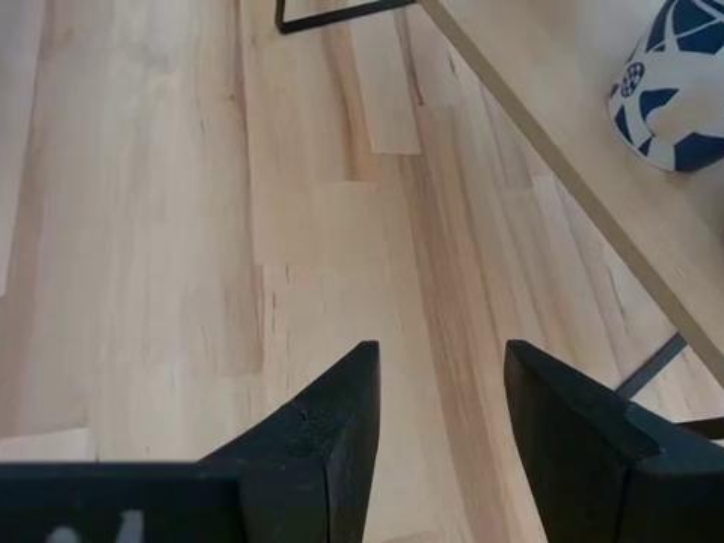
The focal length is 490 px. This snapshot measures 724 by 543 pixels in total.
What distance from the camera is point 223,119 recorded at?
14.71 inches

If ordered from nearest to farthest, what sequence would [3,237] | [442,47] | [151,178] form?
[3,237] < [151,178] < [442,47]

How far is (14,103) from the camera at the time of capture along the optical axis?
34.5 cm

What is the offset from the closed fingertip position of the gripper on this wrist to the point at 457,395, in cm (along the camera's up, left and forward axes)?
(-6.4, -4.5, 21.4)

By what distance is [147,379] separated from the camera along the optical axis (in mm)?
291

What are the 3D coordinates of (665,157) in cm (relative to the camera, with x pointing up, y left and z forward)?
(5.6, -15.0, 22.8)

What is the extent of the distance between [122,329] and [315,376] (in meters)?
0.117

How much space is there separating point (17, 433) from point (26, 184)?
15.3 cm

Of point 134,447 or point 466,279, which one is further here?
point 466,279

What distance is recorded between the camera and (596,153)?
233 millimetres

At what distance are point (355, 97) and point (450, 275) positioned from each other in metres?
0.171

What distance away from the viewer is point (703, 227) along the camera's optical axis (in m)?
0.228

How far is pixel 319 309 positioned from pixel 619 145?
20.3 centimetres

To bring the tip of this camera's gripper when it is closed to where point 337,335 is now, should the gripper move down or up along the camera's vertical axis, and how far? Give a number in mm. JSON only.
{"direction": "down", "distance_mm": 23}

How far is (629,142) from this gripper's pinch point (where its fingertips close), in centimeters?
19.3

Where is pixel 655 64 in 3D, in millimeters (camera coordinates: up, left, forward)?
(93, -132, 208)

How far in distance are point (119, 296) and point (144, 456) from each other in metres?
0.096

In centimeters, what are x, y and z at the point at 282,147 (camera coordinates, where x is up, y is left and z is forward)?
(9.3, 5.8, 37.4)

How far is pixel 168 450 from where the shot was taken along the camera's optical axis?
0.277 m

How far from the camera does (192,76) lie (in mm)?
384

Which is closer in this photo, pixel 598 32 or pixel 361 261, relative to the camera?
pixel 598 32

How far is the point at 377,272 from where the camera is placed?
0.347 meters

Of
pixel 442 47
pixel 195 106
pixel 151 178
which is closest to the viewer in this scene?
pixel 151 178

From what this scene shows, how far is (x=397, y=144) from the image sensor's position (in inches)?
15.62

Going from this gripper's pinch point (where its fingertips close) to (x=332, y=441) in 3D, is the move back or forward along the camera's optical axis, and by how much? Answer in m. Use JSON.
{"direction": "back", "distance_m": 0.045}

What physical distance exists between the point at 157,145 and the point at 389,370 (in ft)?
0.736

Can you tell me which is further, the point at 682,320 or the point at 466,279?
the point at 466,279
